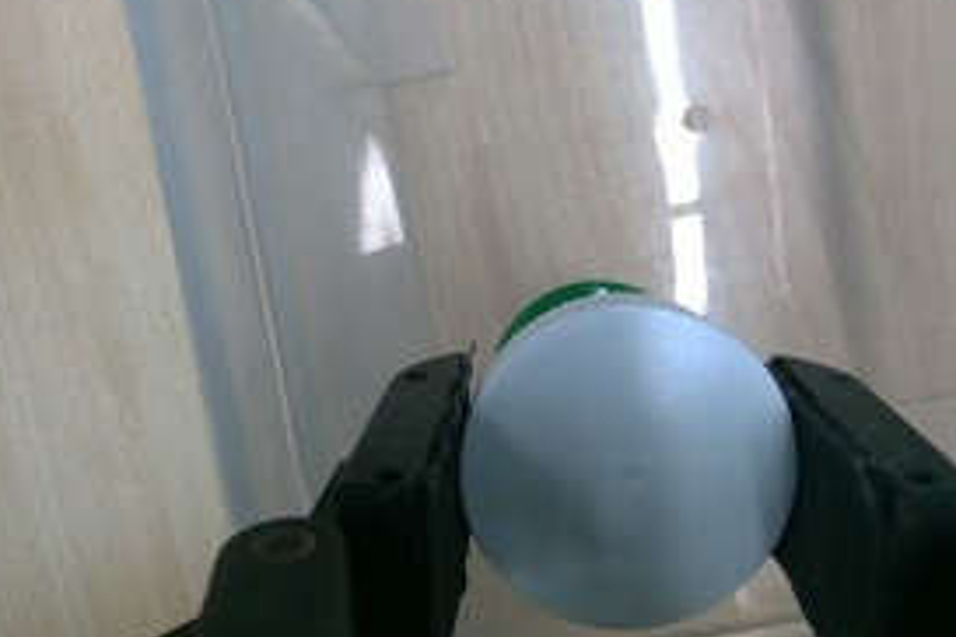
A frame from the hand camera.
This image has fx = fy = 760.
Question: Does a 1 cm opening suffice to grasp the white-capped green bottle at (625, 463) across its width? True or false?
Answer: False.

Question: I'd like the distance from the camera to the white-capped green bottle at (625, 463). Measure in centimetres. Answer in a sentence.
Answer: Its depth is about 8 cm.

